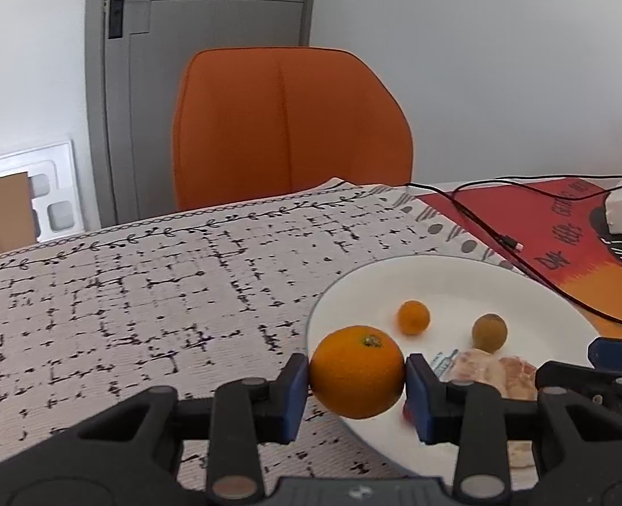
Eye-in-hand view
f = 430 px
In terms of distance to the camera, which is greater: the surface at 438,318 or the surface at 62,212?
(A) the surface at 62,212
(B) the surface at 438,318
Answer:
A
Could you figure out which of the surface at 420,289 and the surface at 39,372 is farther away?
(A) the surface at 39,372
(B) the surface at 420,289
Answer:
B
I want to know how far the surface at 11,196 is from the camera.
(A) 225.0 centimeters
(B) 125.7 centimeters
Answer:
B
